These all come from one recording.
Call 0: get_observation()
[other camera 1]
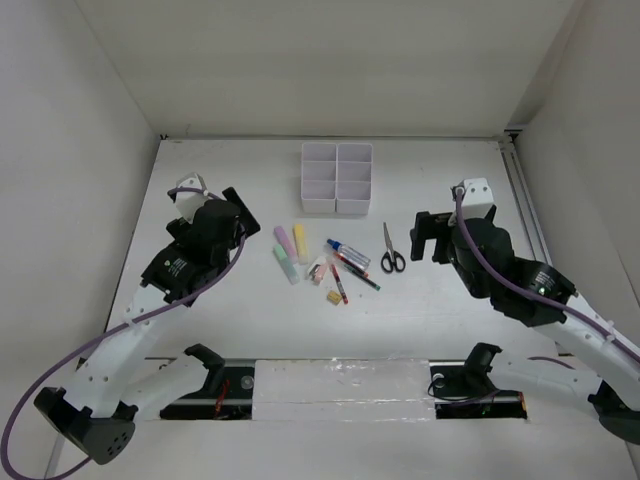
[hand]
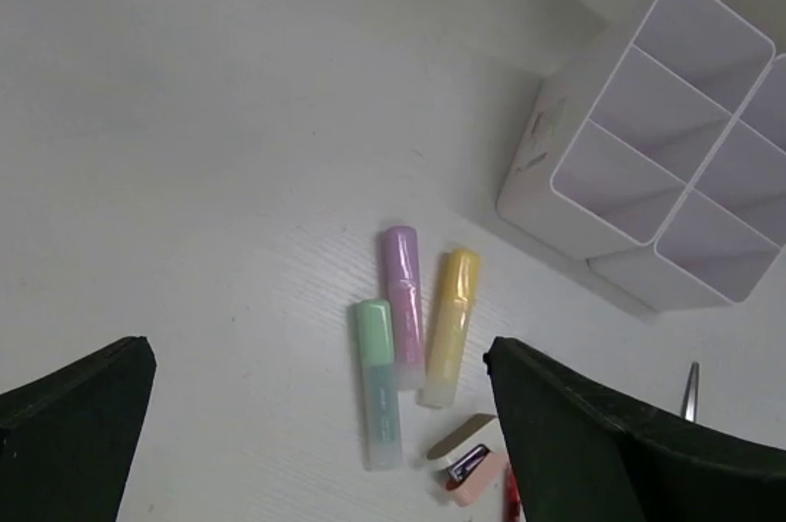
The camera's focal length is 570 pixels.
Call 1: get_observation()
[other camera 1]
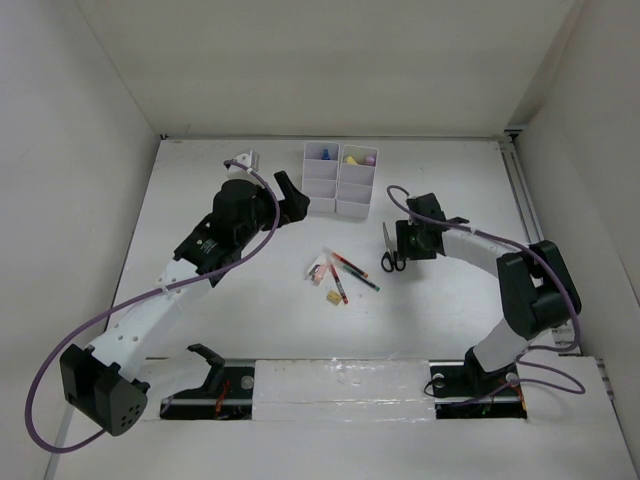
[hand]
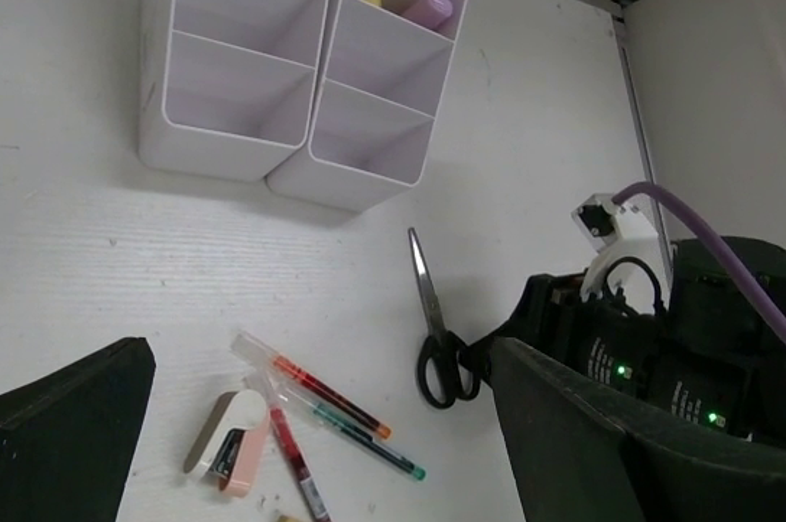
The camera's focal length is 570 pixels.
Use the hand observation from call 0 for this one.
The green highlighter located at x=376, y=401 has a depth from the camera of 394 mm.
